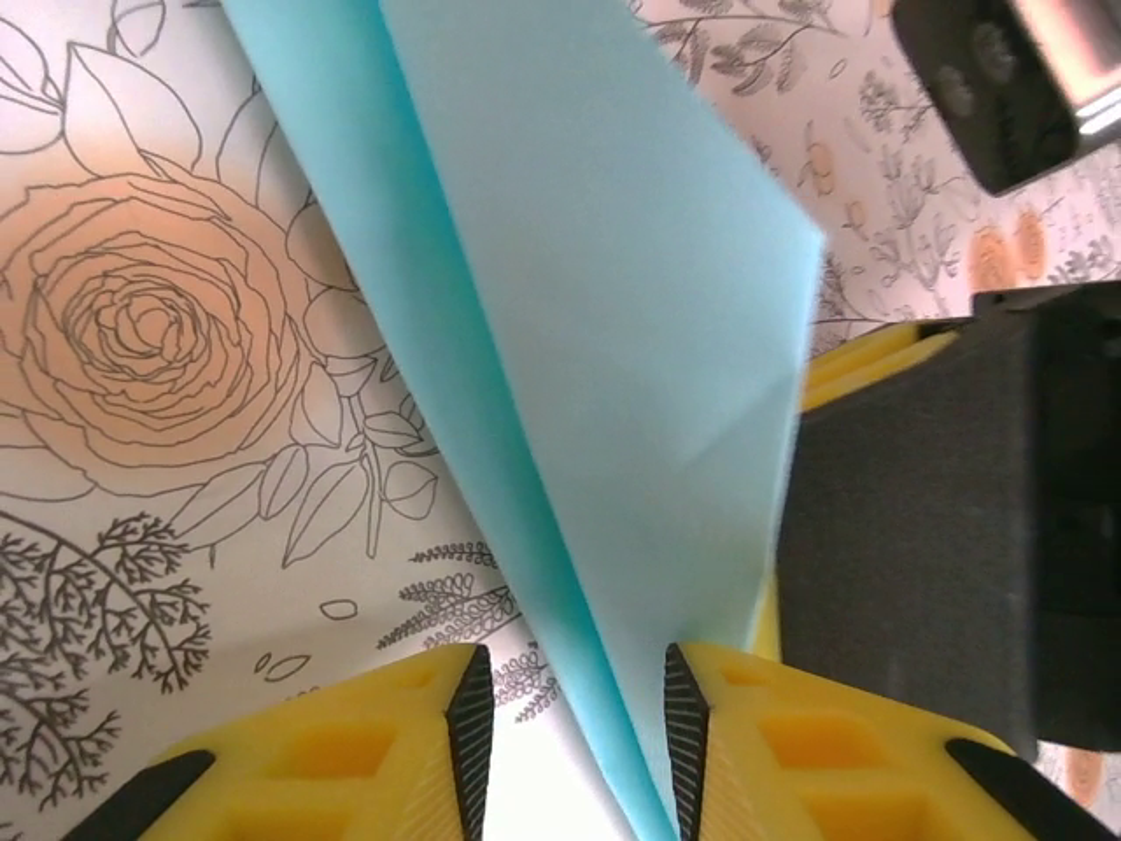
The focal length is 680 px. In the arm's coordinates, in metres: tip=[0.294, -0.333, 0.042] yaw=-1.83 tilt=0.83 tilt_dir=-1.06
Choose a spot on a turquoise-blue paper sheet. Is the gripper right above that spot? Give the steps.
Turquoise-blue paper sheet: at (585, 272)
Going straight down, the gripper lands at: (482, 638)
Gap right in the picture ~ -0.006 m, ignoring height (the point only appears right of the landing spot because of the viewpoint)
Gap up in the picture ~ 0.053 m
Picture right, in the arm's axes = (cos(yaw), sin(yaw)) = (cos(-1.83), sin(-1.83)) = (-0.256, -0.967)
Picture up, in the arm's axes = (-sin(yaw), cos(yaw)) = (0.967, -0.256)
Move = gap right * picture right + gap up * picture up = -0.006 * (-0.256, -0.967) + 0.053 * (0.967, -0.256) = (0.053, -0.008) m
Target = tip + move = (0.294, -0.333) + (0.053, -0.008) = (0.347, -0.341) m
Length of the move = sqrt(0.053**2 + (-0.008)**2) = 0.054 m
Lined up (within 0.02 m)? 0.054 >= 0.02, so no
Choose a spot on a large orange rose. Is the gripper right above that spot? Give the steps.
Large orange rose: at (158, 358)
Going straight down, the gripper lands at: (482, 638)
Gap right in the picture ~ -0.049 m
Gap up in the picture ~ 0.043 m
Picture right, in the arm's axes = (cos(yaw), sin(yaw)) = (cos(-1.83), sin(-1.83)) = (-0.256, -0.967)
Picture up, in the arm's axes = (-sin(yaw), cos(yaw)) = (0.967, -0.256)
Move = gap right * picture right + gap up * picture up = -0.049 * (-0.256, -0.967) + 0.043 * (0.967, -0.256) = (0.054, 0.036) m
Target = tip + move = (0.294, -0.333) + (0.054, 0.036) = (0.348, -0.297) m
Length of the move = sqrt(0.054**2 + 0.036**2) = 0.065 m
Lined up (within 0.02 m)? 0.065 >= 0.02, so no
